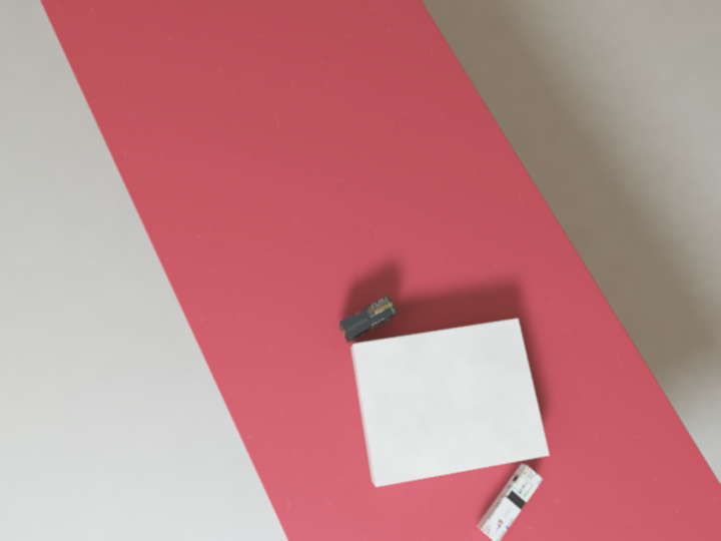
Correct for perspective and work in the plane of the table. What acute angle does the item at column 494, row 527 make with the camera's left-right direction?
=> 50 degrees
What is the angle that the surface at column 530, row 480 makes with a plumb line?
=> 90 degrees
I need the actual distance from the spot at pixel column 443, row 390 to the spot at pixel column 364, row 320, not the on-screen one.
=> 13 centimetres
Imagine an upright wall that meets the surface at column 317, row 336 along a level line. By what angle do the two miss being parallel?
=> 90 degrees
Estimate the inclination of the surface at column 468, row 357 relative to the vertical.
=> 90 degrees
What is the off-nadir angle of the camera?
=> 15 degrees
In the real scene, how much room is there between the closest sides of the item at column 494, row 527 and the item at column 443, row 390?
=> 1 centimetre
